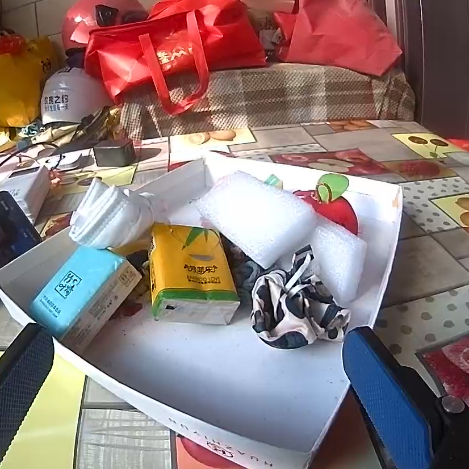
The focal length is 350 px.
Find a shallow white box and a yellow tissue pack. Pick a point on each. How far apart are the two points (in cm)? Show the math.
Shallow white box: at (231, 374), depth ~ 19.5 cm
Yellow tissue pack: at (191, 272), depth ~ 22.6 cm
Difference across the image ~ 6.3 cm
Depth difference = 22.6 - 19.5 = 3.1 cm
Total distance = sqrt(difference across the image**2 + depth difference**2) = sqrt(6.3**2 + 3.1**2) = 7.0 cm
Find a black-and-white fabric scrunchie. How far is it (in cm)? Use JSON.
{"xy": [296, 303], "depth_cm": 20.5}
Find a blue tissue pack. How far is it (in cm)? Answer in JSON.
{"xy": [83, 289], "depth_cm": 22.1}
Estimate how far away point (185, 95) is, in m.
0.774
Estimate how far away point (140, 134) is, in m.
0.817
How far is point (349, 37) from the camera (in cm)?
66.6
